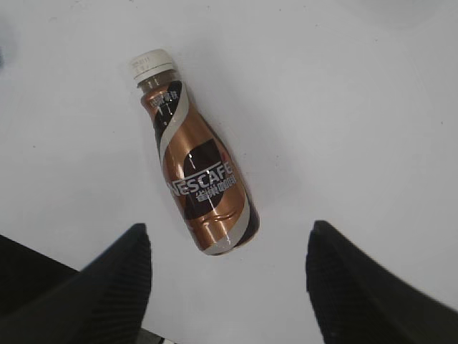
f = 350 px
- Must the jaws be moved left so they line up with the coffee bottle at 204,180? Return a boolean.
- True
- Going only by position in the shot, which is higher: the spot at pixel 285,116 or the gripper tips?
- The spot at pixel 285,116.
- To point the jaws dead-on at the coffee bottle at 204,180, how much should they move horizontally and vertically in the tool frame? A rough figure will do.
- 0.01 m left, 0.05 m down.
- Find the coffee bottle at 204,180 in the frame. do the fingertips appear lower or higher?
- Lower.
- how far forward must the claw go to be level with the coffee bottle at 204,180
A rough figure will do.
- 0.13 m.
